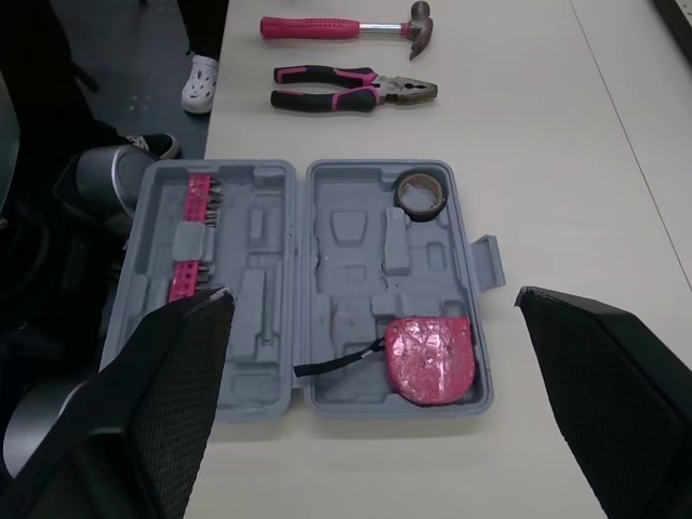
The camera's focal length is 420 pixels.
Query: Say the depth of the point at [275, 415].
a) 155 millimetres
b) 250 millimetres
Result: b
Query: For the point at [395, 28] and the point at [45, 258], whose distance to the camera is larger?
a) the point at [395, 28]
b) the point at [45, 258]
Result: a
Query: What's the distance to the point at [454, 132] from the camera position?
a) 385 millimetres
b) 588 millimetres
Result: a
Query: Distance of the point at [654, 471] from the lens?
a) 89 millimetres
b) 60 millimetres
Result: b
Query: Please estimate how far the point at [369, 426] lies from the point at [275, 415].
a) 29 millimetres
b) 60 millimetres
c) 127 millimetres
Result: b
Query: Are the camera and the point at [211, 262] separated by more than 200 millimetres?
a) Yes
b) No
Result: a
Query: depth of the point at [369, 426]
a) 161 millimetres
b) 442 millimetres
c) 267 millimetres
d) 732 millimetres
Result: c
